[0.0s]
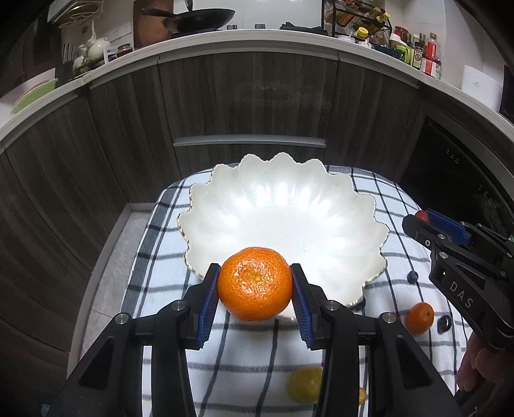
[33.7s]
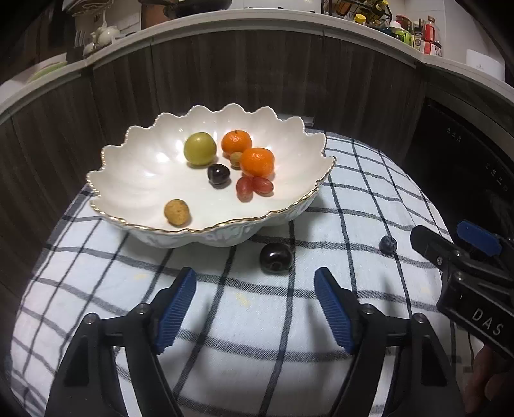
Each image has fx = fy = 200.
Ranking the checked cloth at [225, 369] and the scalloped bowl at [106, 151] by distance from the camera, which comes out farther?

The scalloped bowl.

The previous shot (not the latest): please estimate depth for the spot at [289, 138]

67.5 centimetres.

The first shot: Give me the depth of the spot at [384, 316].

6.0 centimetres.

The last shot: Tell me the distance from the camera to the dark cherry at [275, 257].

15.9 centimetres.

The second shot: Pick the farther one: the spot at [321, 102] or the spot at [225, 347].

The spot at [321, 102].

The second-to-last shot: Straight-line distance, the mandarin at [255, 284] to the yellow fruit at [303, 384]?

14.0 centimetres.

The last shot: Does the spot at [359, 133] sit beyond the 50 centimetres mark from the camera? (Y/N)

Y.

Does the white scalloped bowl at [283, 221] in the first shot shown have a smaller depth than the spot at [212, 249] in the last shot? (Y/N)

N.

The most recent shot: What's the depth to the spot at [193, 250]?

18.4 centimetres.

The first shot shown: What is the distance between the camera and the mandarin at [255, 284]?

9.3 centimetres.

